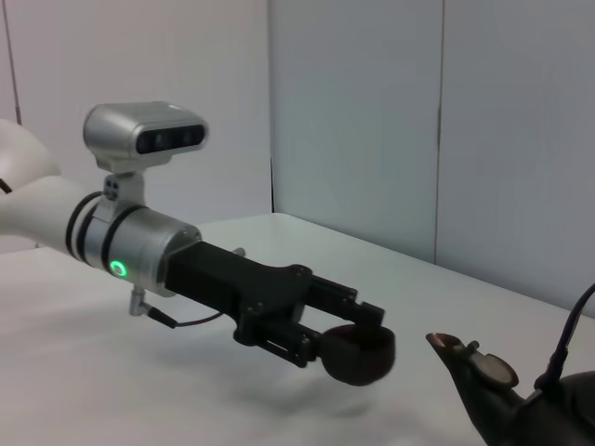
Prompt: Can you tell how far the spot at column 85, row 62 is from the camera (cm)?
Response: 80.0

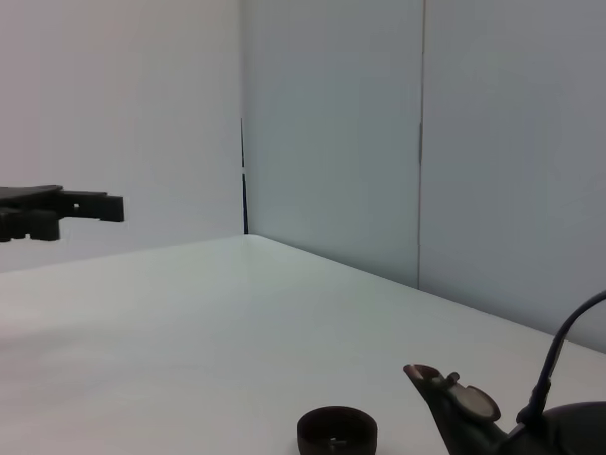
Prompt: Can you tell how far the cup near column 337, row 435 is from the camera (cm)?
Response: 40.2

